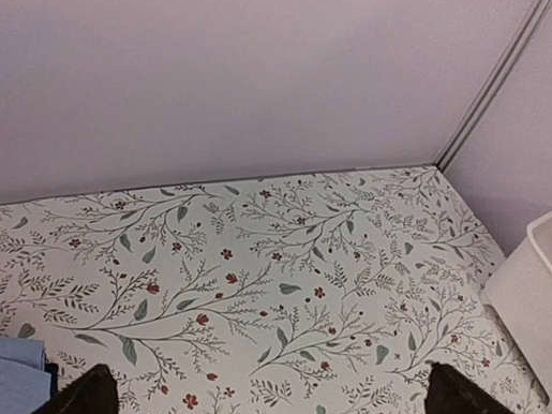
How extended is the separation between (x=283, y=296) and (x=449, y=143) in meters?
0.636

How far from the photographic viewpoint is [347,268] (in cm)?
55.4

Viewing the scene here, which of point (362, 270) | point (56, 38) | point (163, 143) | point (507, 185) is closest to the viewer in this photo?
point (56, 38)

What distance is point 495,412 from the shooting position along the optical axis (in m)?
0.063

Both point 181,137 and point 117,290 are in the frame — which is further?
point 181,137

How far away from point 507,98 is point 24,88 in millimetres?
924

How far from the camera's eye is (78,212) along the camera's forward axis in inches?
18.67

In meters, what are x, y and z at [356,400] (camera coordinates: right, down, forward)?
(0.102, 0.243, 0.409)

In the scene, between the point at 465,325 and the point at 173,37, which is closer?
the point at 173,37

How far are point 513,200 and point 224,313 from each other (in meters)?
0.707

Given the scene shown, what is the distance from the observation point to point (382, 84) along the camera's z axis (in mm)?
603

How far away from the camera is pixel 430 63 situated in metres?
0.610

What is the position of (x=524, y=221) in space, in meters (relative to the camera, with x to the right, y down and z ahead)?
(0.579, 0.035, 0.716)

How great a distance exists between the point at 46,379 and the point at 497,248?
842 mm

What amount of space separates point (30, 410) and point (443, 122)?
0.892 meters

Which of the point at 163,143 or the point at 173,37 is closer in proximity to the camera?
the point at 173,37

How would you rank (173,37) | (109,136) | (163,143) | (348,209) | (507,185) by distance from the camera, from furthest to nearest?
1. (507,185)
2. (348,209)
3. (163,143)
4. (109,136)
5. (173,37)

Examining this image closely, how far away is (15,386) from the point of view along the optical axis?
234mm

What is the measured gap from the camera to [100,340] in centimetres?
37.0

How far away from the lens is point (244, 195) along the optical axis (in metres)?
0.597

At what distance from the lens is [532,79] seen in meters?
0.647

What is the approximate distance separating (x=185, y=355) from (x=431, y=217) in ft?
1.820

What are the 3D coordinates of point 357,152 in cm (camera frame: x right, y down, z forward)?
(16.7, -11.1, 73.1)
